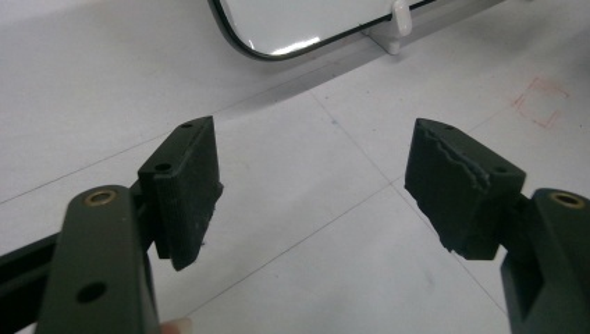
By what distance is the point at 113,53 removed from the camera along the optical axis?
0.202 meters

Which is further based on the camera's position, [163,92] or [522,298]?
[163,92]

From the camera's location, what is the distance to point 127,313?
0.154 feet

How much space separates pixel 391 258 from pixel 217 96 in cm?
13.7

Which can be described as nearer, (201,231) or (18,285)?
(18,285)

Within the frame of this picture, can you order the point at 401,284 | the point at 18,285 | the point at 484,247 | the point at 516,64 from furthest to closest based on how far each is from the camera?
1. the point at 516,64
2. the point at 401,284
3. the point at 484,247
4. the point at 18,285

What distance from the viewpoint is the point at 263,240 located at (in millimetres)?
145

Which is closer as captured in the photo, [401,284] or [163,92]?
[401,284]

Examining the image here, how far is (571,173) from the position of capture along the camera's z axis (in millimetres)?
178

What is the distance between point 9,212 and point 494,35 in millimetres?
338

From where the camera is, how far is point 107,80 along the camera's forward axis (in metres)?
0.190

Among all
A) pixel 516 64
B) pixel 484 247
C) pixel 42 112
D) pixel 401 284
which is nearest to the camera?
pixel 484 247

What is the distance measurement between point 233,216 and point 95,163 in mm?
81

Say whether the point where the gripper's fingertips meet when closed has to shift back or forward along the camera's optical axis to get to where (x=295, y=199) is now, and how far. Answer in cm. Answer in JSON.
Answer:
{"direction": "forward", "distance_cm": 4.9}

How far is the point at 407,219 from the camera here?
0.510ft

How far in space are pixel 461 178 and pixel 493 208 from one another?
0.41 inches

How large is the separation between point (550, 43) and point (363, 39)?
15.3 cm

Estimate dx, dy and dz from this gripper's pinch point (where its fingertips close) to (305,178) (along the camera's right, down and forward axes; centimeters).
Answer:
(0.1, 1.1, 5.6)

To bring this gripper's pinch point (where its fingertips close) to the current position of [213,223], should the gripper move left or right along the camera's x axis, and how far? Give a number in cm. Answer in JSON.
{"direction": "left", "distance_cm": 4.5}

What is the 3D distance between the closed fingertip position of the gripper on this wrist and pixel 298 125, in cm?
7.7

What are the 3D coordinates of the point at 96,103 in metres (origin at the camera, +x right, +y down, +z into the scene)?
(-0.119, -0.038, 0.180)

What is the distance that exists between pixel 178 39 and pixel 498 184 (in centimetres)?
21.5

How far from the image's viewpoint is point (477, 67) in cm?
22.0

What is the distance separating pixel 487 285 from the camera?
0.141 meters

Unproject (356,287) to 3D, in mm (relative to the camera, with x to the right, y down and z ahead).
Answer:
(28, 54, 137)

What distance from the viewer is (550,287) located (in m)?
0.055

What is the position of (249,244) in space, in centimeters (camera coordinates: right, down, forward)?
(-2.2, 3.7, 14.4)
